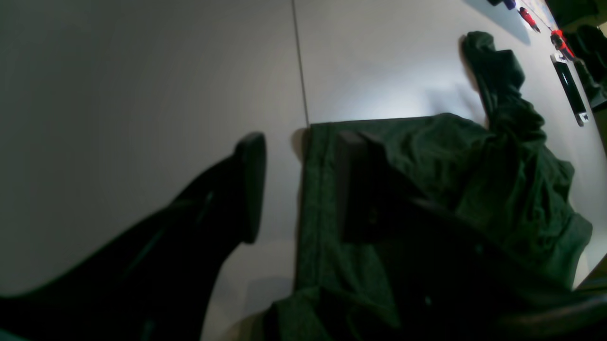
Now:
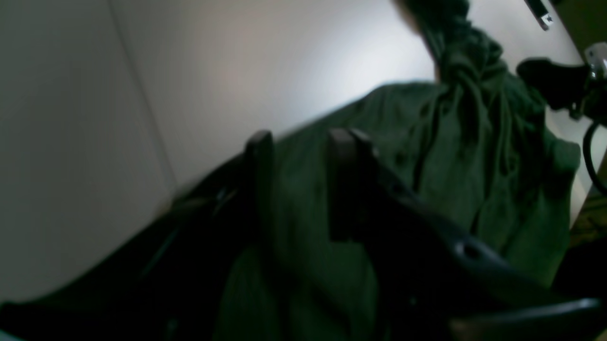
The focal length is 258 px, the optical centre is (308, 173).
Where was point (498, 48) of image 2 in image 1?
[541, 119]
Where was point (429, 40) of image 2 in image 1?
[485, 97]
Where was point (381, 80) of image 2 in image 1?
[445, 111]
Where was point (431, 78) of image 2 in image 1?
[483, 125]
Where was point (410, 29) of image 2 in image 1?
[471, 84]
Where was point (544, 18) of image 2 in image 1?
[581, 115]
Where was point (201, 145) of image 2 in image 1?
[324, 105]
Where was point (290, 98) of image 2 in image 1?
[383, 99]
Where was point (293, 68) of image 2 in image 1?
[387, 79]
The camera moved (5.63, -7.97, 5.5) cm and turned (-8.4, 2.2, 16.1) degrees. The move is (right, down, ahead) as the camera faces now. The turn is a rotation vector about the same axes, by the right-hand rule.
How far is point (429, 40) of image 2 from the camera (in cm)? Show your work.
Match in image 1: (485, 97)
Lens distortion: small
Without the rotation = (485, 97) rotated by (8.4, -2.2, -16.1) degrees = (448, 8)
Shift in y = 8 - 40 = -32 px
Pixels from centre = 8 - 173 = -165 px
Depth = (focal length * move down - pixels from centre * move ahead) / shift = (258 * (-7.97) - (-165) * 5.5) / (-32) = (-2056.26 - (-907.5)) / (-32) = -1148.76 / (-32) = 35.9 cm
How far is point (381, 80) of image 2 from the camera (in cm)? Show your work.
Match in image 1: (445, 111)
Lens distortion: small
Without the rotation = (445, 111) rotated by (8.4, -2.2, -16.1) degrees = (412, 35)
Shift in y = 35 - 80 = -45 px
Pixels from centre = 35 - 173 = -138 px
Depth = (focal length * move down - pixels from centre * move ahead) / shift = (258 * (-7.97) - (-138) * 5.5) / (-45) = (-2056.26 - (-759)) / (-45) = -1297.26 / (-45) = 28.8 cm
